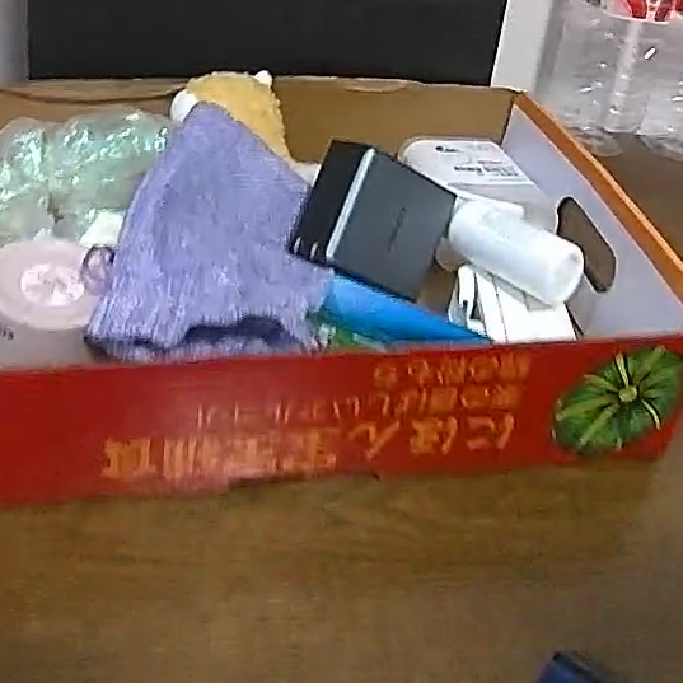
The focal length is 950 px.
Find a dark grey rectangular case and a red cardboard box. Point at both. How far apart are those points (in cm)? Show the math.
Dark grey rectangular case: at (370, 224), depth ~ 39.0 cm
Red cardboard box: at (275, 431), depth ~ 33.2 cm
Offset across the image ~ 9.7 cm
Depth offset = 39.0 - 33.2 = 5.8 cm
Straight-line distance = sqrt(offset across the image**2 + depth offset**2) = sqrt(9.7**2 + 5.8**2) = 11.3 cm
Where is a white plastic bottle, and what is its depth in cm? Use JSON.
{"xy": [510, 241], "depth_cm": 39.6}
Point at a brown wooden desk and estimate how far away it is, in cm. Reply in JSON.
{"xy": [249, 590], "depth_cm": 32.5}
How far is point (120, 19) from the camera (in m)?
0.455
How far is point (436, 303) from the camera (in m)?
0.453
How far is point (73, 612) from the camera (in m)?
0.314
